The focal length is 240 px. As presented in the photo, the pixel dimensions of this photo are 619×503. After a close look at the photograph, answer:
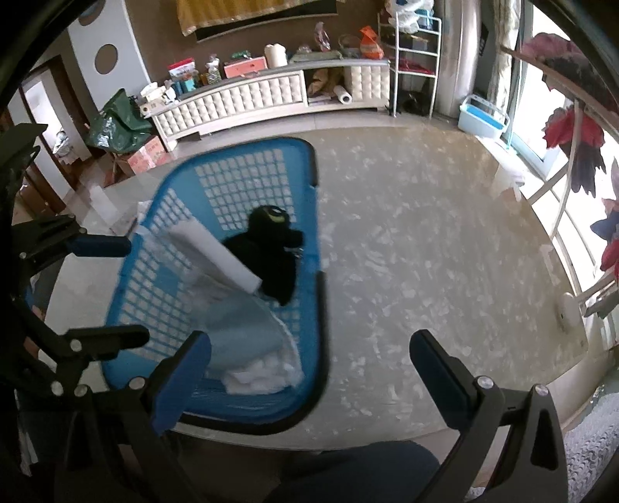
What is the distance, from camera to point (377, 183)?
36.0 cm

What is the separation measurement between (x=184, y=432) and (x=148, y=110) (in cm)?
179.7

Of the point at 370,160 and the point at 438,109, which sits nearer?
the point at 370,160

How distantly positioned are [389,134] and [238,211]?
35.9 cm

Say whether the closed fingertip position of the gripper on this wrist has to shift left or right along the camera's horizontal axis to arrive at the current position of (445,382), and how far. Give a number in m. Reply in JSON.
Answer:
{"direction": "right", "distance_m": 0.050}

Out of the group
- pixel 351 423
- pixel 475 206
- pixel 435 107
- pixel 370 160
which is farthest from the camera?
pixel 435 107

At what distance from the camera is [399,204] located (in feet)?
1.090

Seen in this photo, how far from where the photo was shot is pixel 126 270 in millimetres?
163

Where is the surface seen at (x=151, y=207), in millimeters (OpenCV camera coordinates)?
(-166, -58, 201)

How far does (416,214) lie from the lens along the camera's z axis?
1.047 ft

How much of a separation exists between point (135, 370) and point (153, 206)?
16.0 centimetres

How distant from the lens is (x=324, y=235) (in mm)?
314

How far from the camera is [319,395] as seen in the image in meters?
0.107

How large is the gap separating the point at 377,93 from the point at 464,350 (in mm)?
1624

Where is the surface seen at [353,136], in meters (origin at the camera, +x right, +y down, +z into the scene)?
(0.086, -0.264, 0.435)

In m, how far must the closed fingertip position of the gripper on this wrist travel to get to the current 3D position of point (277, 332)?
0.093

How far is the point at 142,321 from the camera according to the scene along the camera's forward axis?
0.172 metres

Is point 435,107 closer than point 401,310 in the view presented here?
No

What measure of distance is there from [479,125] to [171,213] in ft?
5.620

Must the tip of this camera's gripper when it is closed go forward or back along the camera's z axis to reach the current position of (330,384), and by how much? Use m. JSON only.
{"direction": "forward", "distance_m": 0.088}

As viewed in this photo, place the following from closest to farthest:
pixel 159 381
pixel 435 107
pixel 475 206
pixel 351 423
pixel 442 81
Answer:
pixel 159 381
pixel 351 423
pixel 475 206
pixel 442 81
pixel 435 107

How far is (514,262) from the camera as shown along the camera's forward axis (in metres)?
0.262

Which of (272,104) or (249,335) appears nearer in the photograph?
(249,335)

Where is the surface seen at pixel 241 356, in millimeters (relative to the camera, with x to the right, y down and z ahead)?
(-65, 85, 202)

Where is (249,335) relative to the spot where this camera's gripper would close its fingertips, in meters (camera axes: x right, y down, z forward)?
(-0.058, 0.029, 0.078)

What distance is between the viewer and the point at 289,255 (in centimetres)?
26.3

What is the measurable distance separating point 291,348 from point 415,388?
0.134 m
